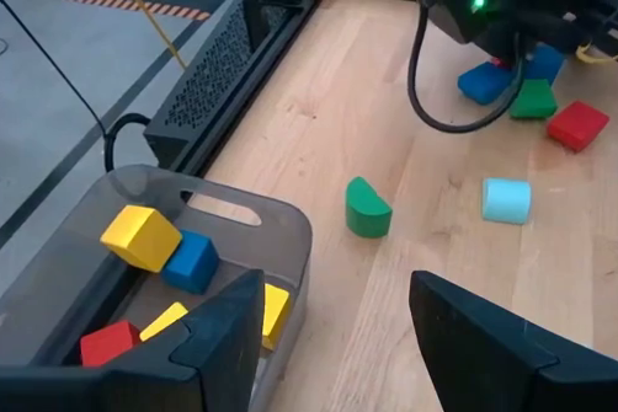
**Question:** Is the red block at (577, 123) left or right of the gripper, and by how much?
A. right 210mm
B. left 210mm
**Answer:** A

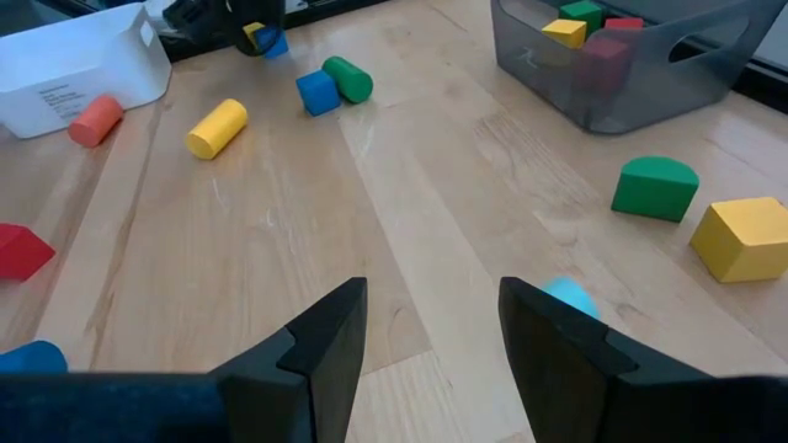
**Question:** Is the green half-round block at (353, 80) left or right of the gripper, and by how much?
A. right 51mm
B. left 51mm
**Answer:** B

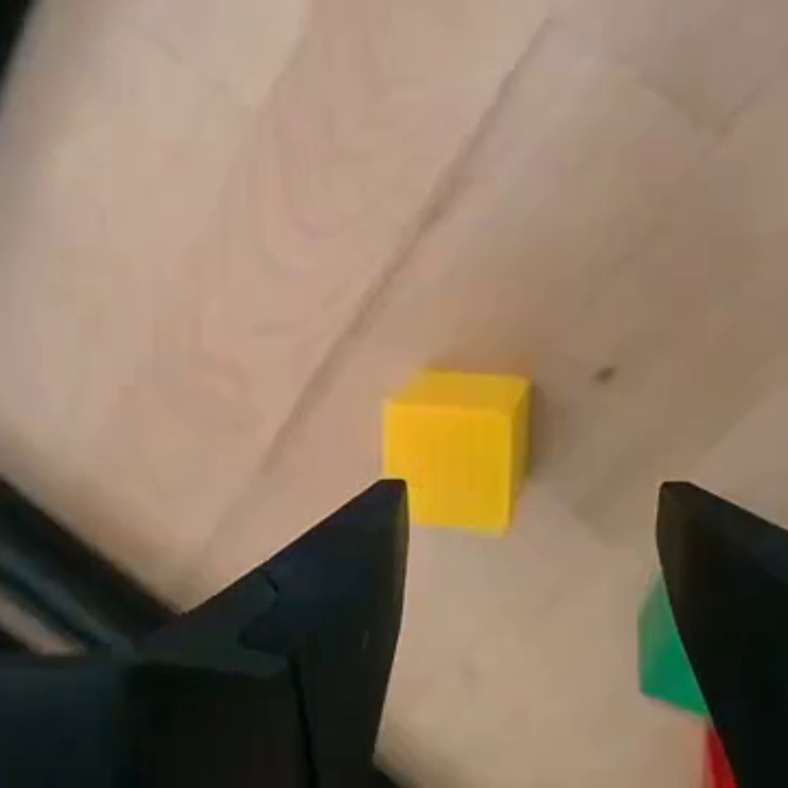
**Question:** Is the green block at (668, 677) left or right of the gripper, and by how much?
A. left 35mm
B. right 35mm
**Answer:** B

